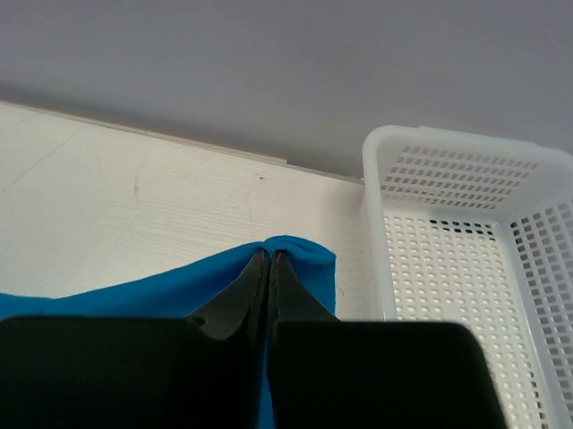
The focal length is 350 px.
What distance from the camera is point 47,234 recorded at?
324 millimetres

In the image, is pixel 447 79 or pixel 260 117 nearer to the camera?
pixel 447 79

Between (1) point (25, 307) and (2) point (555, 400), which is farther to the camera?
(2) point (555, 400)

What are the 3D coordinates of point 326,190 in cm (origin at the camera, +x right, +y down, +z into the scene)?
(4.6, -3.4, 41.4)

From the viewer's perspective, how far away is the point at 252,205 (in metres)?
0.385

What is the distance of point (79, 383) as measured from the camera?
0.099ft

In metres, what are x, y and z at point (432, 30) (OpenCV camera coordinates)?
(0.114, -0.147, 0.270)

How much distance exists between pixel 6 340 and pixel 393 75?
33.3 centimetres

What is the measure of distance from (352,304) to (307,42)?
251 mm

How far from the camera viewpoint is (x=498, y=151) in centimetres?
35.6

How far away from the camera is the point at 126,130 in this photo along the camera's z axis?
0.393 meters

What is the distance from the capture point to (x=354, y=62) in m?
0.301

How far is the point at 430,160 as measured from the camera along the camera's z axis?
1.175ft

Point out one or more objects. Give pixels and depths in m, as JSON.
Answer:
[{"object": "white perforated plastic basket", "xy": [448, 141], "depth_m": 0.341}]

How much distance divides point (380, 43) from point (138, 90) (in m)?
0.237

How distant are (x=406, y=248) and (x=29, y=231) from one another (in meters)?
0.383

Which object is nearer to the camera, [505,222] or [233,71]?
[233,71]

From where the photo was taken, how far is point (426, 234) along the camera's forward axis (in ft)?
1.357
